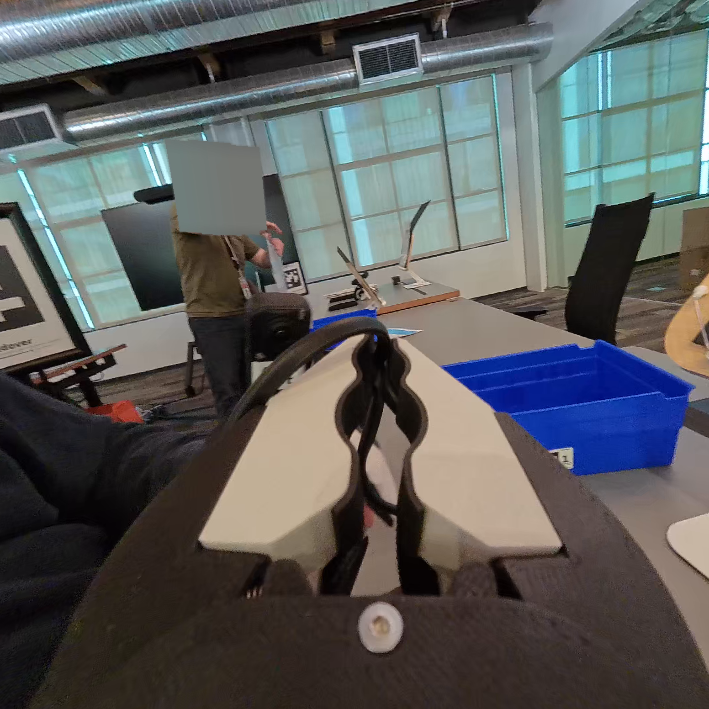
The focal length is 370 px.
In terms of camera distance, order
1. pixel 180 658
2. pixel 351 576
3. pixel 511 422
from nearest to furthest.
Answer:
pixel 180 658 → pixel 511 422 → pixel 351 576

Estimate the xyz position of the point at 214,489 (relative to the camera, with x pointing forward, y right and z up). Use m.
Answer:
(0.073, -0.027, -0.027)

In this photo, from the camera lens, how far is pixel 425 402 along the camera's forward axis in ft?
0.314

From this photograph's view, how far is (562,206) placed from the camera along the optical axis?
4.751 metres

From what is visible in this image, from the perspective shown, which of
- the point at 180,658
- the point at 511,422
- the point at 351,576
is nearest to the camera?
the point at 180,658

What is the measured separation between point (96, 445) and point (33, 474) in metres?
0.065

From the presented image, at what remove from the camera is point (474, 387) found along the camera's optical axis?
601 mm

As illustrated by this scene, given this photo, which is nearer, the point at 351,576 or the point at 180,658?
the point at 180,658

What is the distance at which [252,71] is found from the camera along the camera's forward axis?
4.359 metres

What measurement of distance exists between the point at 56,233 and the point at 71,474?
590.3 cm

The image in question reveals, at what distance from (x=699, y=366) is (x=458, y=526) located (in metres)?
0.347

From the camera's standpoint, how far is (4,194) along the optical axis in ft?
15.742

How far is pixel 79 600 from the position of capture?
287 millimetres

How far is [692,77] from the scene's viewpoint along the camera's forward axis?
4.539 m

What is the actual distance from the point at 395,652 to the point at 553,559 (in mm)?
32

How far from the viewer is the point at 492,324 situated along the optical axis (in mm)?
1226

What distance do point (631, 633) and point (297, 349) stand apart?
9.4 cm

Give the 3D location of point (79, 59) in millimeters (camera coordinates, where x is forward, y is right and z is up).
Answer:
(2961, -1971, 2117)

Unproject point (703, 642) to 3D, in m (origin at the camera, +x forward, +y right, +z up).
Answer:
(0.229, 0.245, -0.202)

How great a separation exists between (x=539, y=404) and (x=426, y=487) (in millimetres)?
598

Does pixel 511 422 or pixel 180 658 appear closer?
pixel 180 658

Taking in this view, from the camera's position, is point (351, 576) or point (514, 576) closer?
point (514, 576)

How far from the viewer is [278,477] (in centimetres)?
7.6
